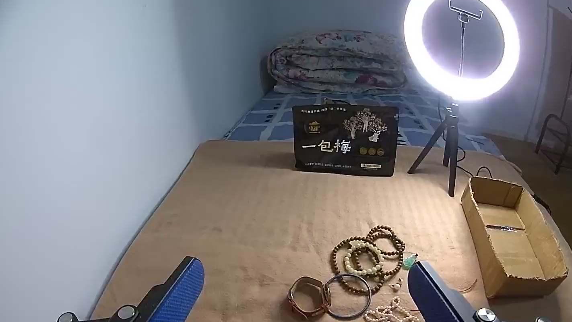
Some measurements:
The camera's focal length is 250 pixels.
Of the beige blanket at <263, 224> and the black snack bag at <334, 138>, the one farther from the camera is the black snack bag.
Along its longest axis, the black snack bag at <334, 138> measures 23 cm.
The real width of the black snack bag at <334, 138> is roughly 16 cm.
